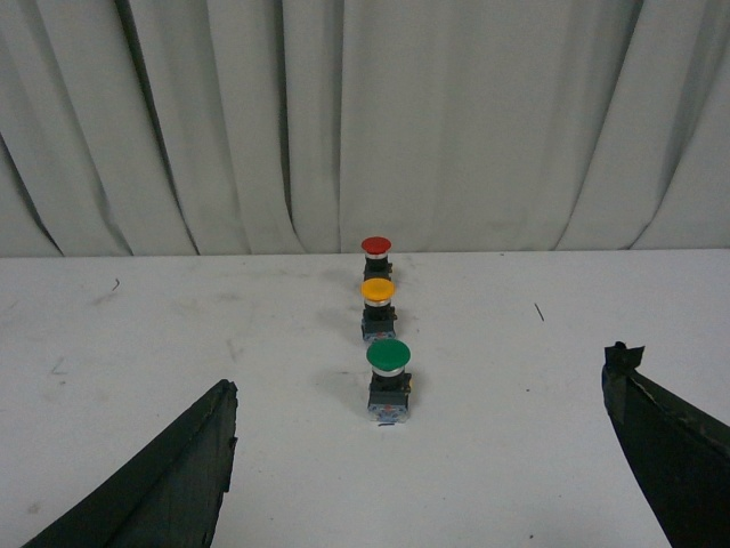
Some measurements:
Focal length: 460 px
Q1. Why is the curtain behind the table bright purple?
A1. The curtain isn't purple; it is a pale grey.

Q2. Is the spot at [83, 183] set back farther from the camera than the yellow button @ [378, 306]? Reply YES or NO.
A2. YES

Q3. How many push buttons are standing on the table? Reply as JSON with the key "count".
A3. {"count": 3}

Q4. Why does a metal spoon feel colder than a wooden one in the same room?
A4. Metal conducts heat away from your hand faster than wood does.

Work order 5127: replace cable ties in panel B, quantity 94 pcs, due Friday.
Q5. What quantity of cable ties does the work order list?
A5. 94 pcs

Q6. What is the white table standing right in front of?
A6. A curtain

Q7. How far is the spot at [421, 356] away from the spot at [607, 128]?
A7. roughly 38.3 cm

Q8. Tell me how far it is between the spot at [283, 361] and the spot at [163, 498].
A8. roughly 44.7 cm

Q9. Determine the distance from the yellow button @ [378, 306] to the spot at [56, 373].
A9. roughly 36.6 cm

